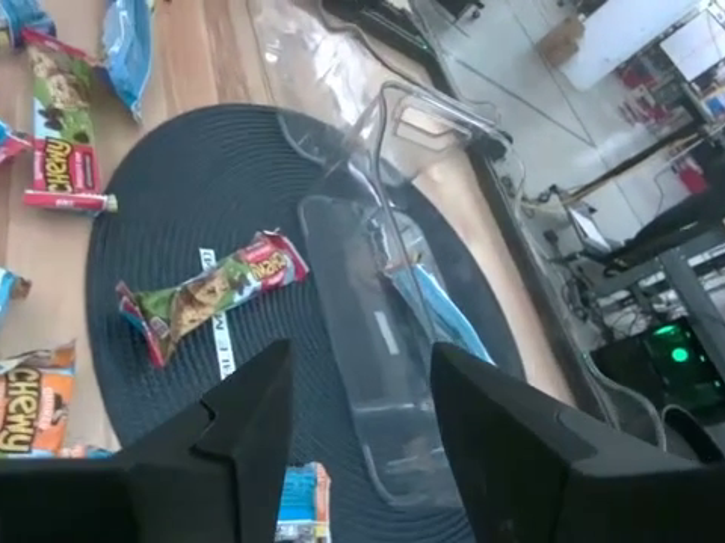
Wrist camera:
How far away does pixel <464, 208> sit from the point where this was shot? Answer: 55.1 centimeters
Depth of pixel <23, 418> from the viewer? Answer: 16.5 centimeters
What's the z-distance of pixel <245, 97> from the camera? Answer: 38.1 centimeters
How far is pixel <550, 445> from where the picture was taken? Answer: 6.4 centimeters
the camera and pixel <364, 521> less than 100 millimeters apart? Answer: no
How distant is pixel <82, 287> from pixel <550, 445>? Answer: 22.1 centimeters
